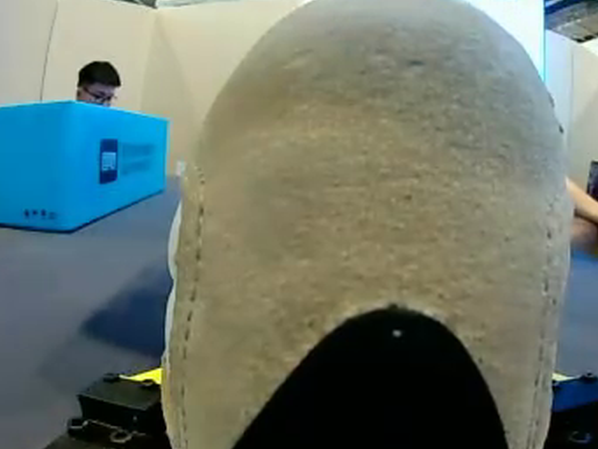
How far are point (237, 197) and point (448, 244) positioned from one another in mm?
39

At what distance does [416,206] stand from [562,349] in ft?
0.623

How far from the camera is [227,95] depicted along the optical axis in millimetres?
77

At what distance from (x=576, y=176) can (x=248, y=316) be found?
285.2 centimetres

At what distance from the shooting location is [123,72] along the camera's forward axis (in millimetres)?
2311

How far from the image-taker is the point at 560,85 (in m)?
1.932

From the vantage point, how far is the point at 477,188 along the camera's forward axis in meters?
0.062

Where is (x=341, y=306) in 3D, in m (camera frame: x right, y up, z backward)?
(0.007, -0.014, -0.061)

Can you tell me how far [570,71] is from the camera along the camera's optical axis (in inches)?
76.23

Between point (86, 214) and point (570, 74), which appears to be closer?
point (86, 214)

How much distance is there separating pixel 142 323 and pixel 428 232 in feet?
0.605

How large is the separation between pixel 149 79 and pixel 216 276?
2.785 m

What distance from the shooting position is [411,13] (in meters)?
0.065

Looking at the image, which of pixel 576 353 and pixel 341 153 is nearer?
pixel 341 153

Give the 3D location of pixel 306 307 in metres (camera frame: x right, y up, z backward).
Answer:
(0.001, -0.014, -0.062)

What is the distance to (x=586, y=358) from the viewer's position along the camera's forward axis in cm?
15.8

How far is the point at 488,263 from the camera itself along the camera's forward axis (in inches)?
2.39

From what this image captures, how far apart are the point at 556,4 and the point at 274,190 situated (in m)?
4.450

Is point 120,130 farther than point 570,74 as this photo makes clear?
No

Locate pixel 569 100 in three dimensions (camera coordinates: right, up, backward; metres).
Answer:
(1.848, 0.871, -1.971)

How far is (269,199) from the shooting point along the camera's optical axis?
0.067m

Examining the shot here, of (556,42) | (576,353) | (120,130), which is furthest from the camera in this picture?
(556,42)

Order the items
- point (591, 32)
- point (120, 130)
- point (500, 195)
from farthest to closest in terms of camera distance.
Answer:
point (591, 32) > point (120, 130) > point (500, 195)
